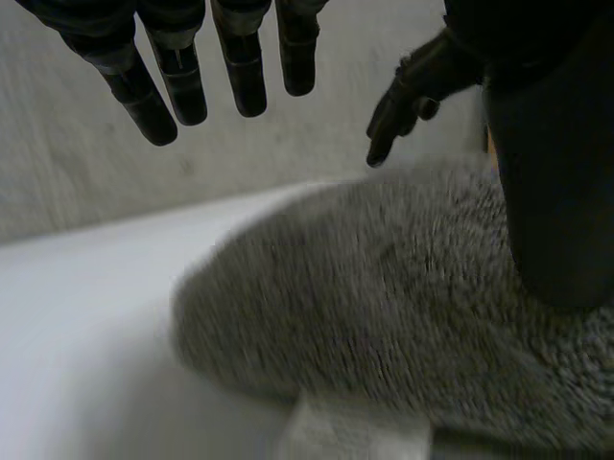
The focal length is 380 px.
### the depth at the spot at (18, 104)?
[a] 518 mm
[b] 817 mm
a

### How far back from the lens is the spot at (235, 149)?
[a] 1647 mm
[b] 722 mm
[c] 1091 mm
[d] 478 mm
b

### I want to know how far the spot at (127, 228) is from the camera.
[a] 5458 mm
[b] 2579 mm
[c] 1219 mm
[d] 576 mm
d

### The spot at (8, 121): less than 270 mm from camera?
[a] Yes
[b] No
b

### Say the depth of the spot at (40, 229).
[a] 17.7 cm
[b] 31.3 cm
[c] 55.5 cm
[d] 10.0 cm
c

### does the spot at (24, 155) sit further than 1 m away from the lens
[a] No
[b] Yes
a

